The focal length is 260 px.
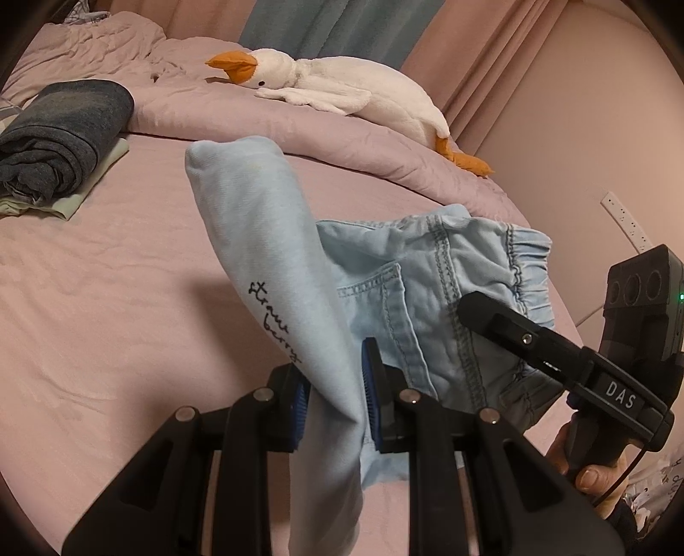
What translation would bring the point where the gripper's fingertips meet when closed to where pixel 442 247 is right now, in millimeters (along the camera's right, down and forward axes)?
(59, -53, 15)

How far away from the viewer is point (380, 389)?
0.083 metres

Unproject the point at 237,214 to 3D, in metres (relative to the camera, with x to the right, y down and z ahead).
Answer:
(-0.042, -0.026, 0.099)

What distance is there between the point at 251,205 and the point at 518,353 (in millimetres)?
140

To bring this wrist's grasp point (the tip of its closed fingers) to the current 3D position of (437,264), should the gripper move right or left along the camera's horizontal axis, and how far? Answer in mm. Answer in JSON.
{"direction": "right", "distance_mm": 56}

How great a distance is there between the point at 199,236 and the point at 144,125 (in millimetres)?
274

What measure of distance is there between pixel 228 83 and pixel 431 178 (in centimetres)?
53.4

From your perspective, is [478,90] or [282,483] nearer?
[282,483]

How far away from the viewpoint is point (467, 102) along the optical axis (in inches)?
44.05

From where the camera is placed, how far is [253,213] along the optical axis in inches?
3.87

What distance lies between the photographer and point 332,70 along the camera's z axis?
0.537 metres

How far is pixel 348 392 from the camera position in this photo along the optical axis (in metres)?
0.094

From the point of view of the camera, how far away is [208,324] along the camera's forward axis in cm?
19.6

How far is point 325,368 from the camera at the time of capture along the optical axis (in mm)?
91

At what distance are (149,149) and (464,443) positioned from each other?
48.2cm

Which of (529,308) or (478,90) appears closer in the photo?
(529,308)

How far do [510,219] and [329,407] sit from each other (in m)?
0.856

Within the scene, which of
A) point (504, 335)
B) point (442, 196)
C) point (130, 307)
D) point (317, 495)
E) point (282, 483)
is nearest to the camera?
point (317, 495)

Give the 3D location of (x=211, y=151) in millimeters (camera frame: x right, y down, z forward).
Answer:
(-62, -60, 103)

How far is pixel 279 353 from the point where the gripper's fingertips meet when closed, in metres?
0.098

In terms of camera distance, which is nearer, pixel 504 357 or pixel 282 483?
pixel 504 357

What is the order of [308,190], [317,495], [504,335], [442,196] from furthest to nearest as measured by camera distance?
1. [442,196]
2. [308,190]
3. [504,335]
4. [317,495]

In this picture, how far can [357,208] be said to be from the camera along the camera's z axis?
412 mm

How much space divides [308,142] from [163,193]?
27.1 cm

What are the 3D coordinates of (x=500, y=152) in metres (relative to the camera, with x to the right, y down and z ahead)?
(0.951, -0.757, 1.233)

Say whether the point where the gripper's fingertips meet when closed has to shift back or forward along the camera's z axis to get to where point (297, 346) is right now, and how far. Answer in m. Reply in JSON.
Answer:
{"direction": "back", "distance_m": 0.040}

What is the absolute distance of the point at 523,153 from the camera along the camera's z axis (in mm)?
1088
